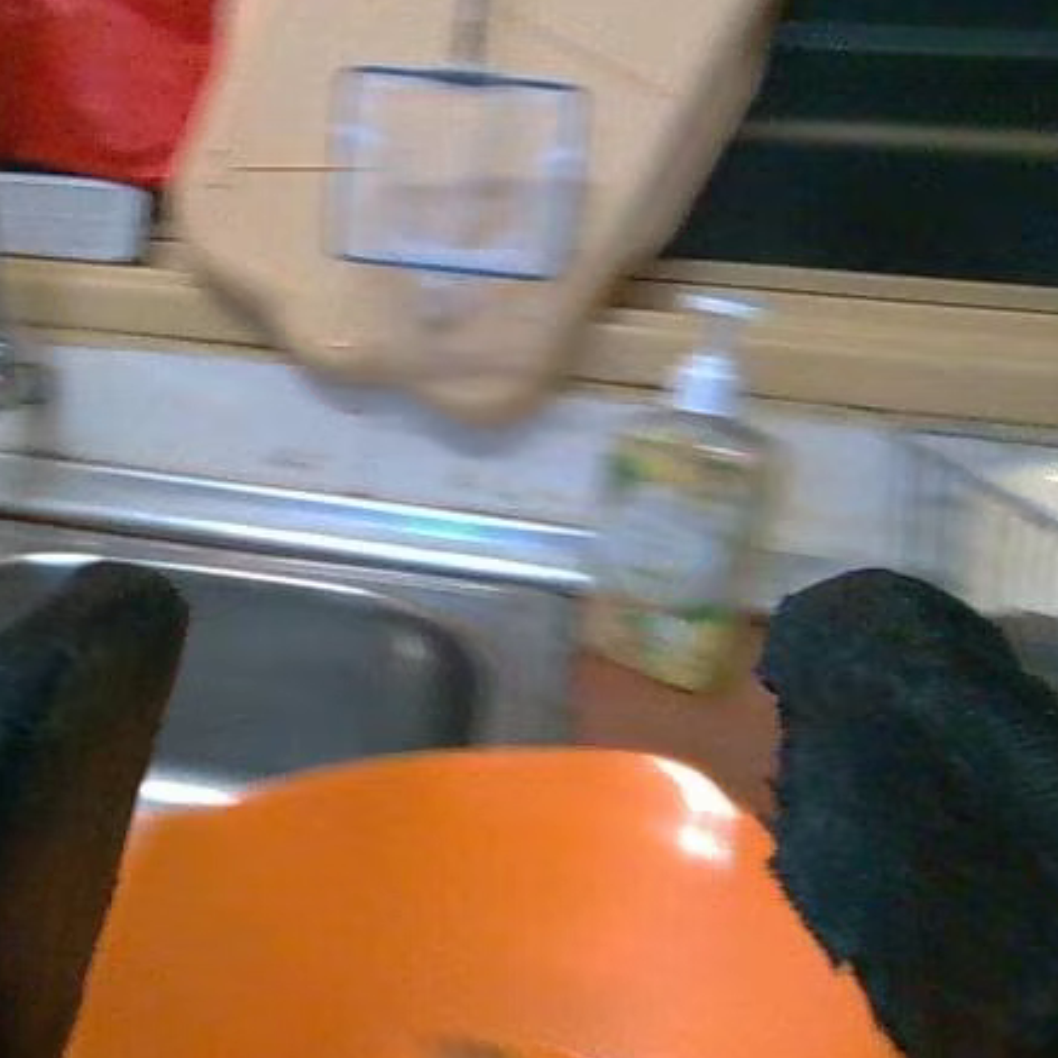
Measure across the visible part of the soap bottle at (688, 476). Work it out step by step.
Real span ≈ 17.7 cm
Edge pixels: (647, 671), (726, 301)
Span in the image = √((726 − 647)² + (671 − 301)²) = 378 px
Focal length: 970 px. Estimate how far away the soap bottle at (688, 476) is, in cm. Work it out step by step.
Distance = focal length × real span / span in the image = 970 × 17.7 / 378 = 45.4 cm
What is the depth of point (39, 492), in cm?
63.9
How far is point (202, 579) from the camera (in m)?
0.559
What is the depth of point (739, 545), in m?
0.447
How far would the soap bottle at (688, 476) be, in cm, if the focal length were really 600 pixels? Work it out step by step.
Distance = focal length × real span / span in the image = 600 × 17.7 / 378 = 28.1 cm
